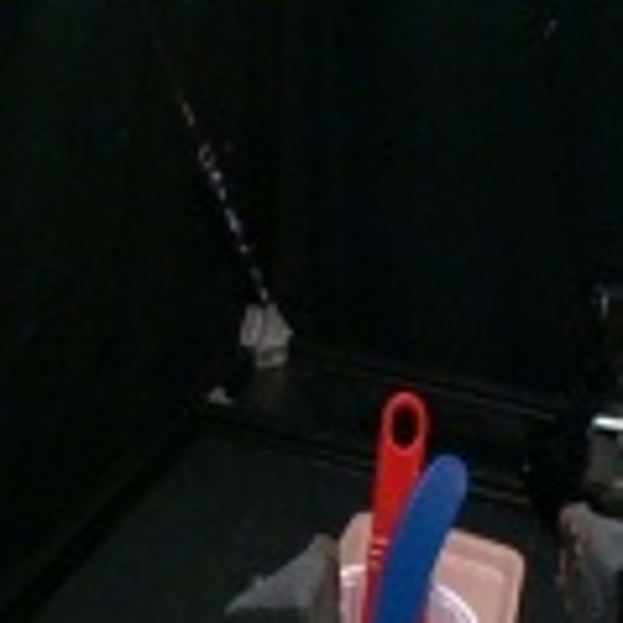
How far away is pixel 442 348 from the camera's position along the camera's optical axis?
99.4 cm

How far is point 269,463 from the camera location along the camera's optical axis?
78.2cm

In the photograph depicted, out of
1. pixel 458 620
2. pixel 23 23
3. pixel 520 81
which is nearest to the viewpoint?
pixel 458 620

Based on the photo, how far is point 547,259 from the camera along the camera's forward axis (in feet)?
3.068

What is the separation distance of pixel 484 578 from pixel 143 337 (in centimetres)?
35.3

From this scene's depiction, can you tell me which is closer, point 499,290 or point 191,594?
point 191,594

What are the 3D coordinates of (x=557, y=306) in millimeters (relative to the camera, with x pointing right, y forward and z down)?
(288, 939, -5)

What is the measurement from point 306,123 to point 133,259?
0.305 metres

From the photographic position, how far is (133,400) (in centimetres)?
77.7

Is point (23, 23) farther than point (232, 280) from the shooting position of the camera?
No

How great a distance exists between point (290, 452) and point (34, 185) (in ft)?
0.960

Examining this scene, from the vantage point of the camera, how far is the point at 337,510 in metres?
0.721

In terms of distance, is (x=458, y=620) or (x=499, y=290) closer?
(x=458, y=620)

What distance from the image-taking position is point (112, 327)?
29.15 inches

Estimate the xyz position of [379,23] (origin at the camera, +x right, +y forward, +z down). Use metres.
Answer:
(0.080, 0.956, -0.243)

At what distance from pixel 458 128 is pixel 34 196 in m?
0.487

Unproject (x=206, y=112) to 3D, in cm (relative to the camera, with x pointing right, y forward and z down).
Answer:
(-10.0, 85.7, -14.6)

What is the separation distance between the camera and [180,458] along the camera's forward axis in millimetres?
791

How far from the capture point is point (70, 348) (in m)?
0.689

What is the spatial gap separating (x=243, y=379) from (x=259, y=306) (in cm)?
6.9

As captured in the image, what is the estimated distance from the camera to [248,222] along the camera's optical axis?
959 mm

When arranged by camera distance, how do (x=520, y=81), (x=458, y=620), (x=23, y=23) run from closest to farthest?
(x=458, y=620)
(x=23, y=23)
(x=520, y=81)

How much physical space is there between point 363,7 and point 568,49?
0.764 feet
